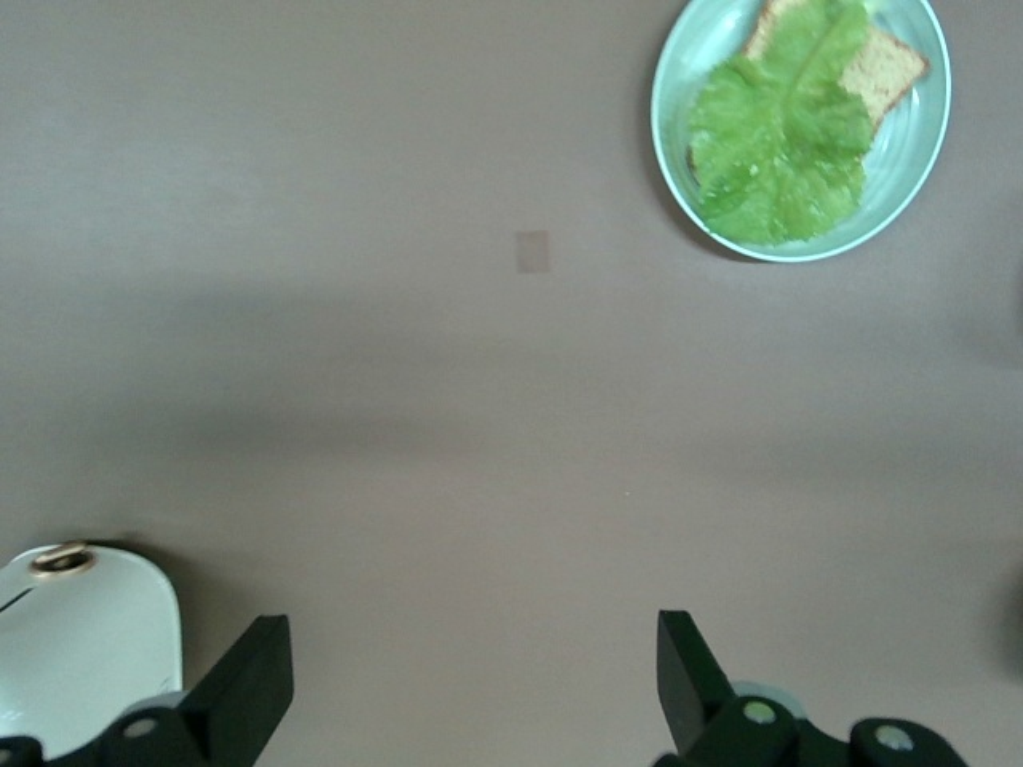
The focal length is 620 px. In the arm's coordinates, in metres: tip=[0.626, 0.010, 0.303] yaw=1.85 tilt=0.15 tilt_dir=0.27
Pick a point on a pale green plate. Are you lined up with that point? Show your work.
Pale green plate: at (921, 174)
Going straight down, the gripper lands at: (502, 375)
Gap right in the image: about 0.285 m
Gap up in the image: about 0.137 m
Image right, in the arm's axes = (cos(yaw), sin(yaw)) = (cos(1.85), sin(1.85)) = (-0.276, 0.961)
Image up, in the arm's axes = (-sin(yaw), cos(yaw)) = (-0.961, -0.276)
Move = gap right * image right + gap up * image up = 0.285 * (-0.276, 0.961) + 0.137 * (-0.961, -0.276) = (-0.210, 0.236) m
New position = tip + move = (0.626, 0.010) + (-0.210, 0.236) = (0.416, 0.246) m
Distance to move = sqrt((-0.210)^2 + 0.236^2) = 0.316 m
Lined up (within 0.02 m)? 0.316 >= 0.02, so no
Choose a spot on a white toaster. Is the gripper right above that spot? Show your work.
White toaster: at (82, 638)
Going straight down, the gripper lands at: (502, 375)
Gap right in the image: about -0.277 m
Gap up in the image: about -0.149 m
Image right, in the arm's axes = (cos(yaw), sin(yaw)) = (cos(1.85), sin(1.85)) = (-0.276, 0.961)
Image up, in the arm's axes = (-sin(yaw), cos(yaw)) = (-0.961, -0.276)
Move = gap right * image right + gap up * image up = -0.277 * (-0.276, 0.961) + (-0.149) * (-0.961, -0.276) = (0.220, -0.225) m
New position = tip + move = (0.626, 0.010) + (0.220, -0.225) = (0.846, -0.215) m
Distance to move = sqrt(0.220^2 + (-0.225)^2) = 0.315 m
Lined up (within 0.02 m)? 0.315 >= 0.02, so no
